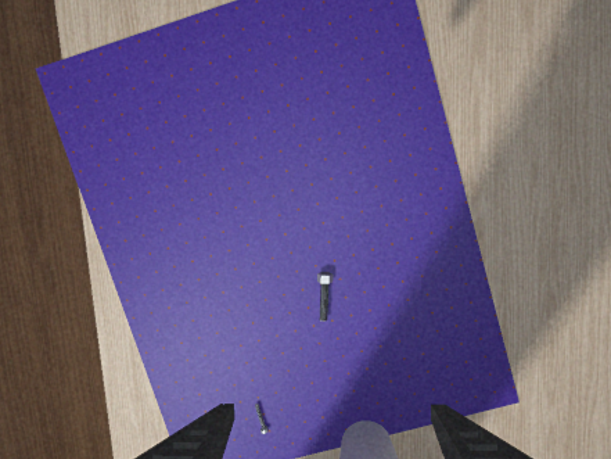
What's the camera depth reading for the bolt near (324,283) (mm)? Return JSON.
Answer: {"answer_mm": 402}
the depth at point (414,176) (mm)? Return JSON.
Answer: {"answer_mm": 392}
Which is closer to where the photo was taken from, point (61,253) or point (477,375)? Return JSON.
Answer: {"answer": "point (477,375)"}
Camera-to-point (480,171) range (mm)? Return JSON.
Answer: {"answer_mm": 391}
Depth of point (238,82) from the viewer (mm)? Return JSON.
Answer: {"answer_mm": 388}
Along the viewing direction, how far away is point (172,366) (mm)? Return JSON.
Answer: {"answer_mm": 432}
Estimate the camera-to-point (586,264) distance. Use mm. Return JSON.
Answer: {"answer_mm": 399}
